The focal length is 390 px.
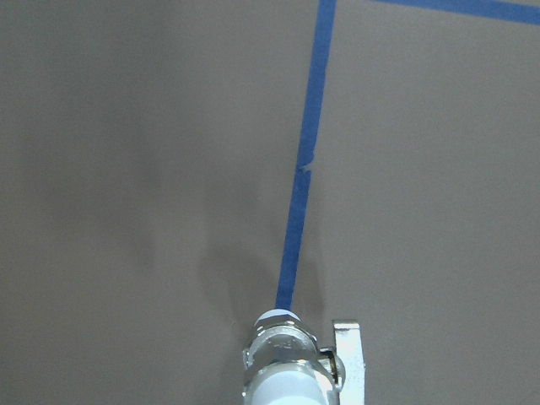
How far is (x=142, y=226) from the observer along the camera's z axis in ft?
0.820

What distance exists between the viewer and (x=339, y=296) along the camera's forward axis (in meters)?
0.256

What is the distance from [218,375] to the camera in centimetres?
25.8

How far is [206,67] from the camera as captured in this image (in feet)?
0.795

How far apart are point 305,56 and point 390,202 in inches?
4.18

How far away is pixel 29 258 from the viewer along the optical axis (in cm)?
25.0

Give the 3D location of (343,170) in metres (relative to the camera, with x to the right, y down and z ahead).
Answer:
(0.047, -0.022, 0.249)

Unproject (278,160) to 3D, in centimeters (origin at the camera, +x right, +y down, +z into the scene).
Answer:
(0.5, -2.8, 24.7)

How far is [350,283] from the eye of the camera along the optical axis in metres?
0.255

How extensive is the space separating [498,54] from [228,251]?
0.692 ft

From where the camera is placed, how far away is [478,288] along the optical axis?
0.257m

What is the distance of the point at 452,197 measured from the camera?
0.826ft

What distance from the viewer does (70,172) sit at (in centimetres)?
24.7

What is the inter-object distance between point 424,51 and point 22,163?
261 mm

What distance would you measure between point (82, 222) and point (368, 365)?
0.687 ft

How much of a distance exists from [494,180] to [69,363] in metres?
0.301

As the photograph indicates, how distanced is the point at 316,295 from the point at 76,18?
229 millimetres

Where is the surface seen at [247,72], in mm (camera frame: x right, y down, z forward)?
(-14, -82, 243)
